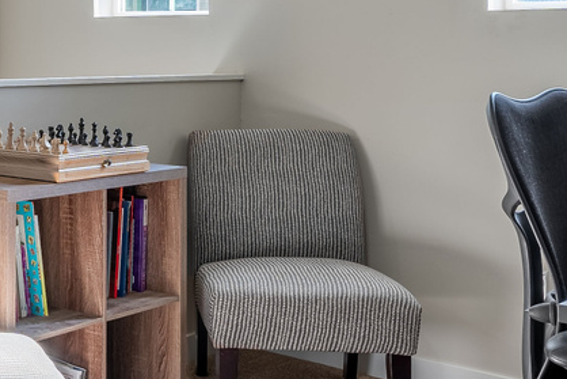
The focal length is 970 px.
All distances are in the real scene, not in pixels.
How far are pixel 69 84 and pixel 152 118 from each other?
34 centimetres

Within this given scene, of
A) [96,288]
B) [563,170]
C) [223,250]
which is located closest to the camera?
[563,170]

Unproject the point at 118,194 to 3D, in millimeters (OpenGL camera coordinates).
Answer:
(-467, -13, -2851)

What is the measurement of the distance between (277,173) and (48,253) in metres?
0.79

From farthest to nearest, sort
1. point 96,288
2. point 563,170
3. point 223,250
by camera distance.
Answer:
point 223,250 > point 96,288 > point 563,170

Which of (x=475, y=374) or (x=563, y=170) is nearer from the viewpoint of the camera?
(x=563, y=170)

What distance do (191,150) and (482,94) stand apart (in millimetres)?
992

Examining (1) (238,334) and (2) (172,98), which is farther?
(2) (172,98)

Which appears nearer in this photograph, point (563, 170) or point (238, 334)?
point (563, 170)

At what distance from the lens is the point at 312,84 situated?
11.0 feet

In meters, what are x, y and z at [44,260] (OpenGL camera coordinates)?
(-0.66, -0.19, -2.81)

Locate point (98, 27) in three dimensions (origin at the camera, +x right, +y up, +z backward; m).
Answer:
(-0.74, 0.66, -3.99)

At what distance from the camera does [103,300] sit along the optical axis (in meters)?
2.65

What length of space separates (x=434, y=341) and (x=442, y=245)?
320 millimetres

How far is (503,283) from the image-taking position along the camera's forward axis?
2956 millimetres

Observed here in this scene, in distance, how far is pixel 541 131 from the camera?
5.99ft

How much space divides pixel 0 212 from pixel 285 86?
1.29m

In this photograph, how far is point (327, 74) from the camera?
130 inches

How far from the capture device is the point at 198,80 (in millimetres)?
3388

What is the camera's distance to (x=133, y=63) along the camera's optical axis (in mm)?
3888

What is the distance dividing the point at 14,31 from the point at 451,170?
2.20m

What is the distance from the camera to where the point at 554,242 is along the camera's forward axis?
168 centimetres

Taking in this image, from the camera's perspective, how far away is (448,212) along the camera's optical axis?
3074 millimetres
